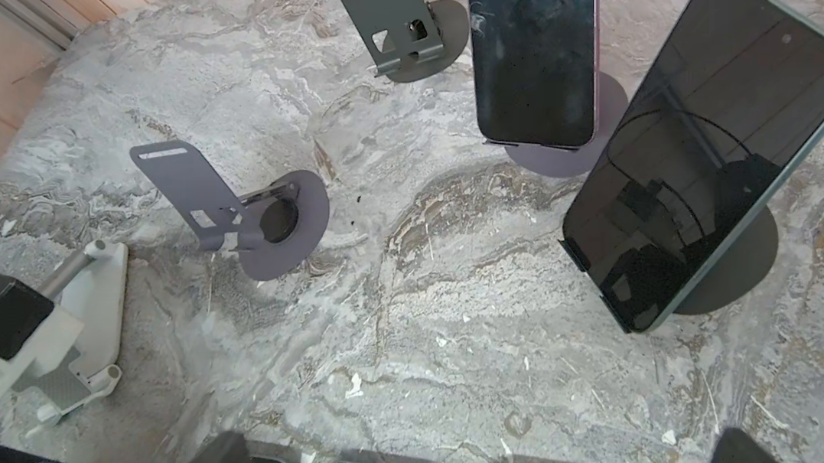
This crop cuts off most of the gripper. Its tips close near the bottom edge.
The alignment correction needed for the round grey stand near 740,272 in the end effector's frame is 13.8 centimetres right and 7.7 centimetres down.
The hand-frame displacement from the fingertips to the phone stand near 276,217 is 15.1 centimetres left, 12.5 centimetres down and 27.7 centimetres forward.
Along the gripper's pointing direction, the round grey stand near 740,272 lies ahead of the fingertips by 14.9 centimetres.
